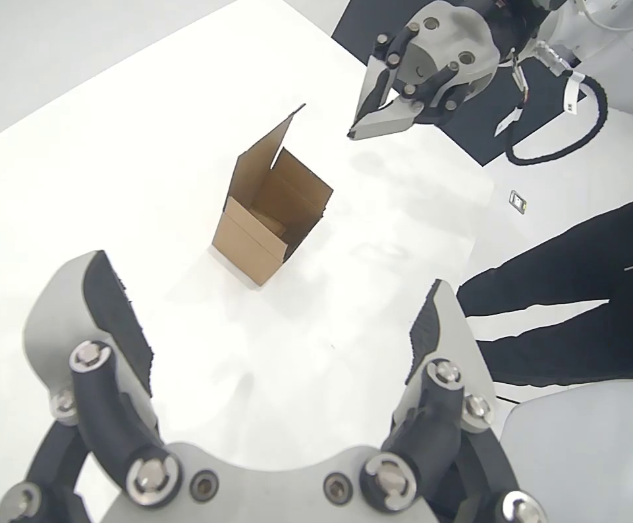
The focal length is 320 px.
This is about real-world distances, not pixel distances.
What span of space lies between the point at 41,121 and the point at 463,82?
446 mm

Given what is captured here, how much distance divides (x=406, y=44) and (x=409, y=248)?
30.8 cm

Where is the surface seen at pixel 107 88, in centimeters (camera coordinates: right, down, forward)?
(-27.6, -23.2, 37.7)

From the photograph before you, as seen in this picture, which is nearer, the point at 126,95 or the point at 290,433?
the point at 290,433

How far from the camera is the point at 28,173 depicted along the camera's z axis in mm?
303

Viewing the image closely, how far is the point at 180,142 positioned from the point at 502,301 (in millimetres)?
1019

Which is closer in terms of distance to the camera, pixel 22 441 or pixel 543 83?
pixel 22 441

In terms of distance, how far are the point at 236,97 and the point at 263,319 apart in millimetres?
340

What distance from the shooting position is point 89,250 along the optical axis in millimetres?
309

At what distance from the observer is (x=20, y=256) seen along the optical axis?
0.906ft

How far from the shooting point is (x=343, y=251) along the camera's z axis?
0.46 meters

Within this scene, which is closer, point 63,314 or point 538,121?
point 63,314

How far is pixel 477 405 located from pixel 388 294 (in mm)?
383

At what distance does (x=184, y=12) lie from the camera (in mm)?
1402

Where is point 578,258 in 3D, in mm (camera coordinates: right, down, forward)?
(609, -6, 788)

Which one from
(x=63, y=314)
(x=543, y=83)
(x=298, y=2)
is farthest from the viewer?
(x=298, y=2)

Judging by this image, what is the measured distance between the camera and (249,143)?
450 mm

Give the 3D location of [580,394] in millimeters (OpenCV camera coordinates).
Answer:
(311, 156, 389)

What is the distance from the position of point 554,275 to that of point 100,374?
1025 mm

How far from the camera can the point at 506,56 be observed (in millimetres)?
259

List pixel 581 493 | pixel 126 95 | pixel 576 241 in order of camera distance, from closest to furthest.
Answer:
pixel 581 493 < pixel 126 95 < pixel 576 241

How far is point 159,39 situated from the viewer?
1291 mm

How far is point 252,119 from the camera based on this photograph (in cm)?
46.8
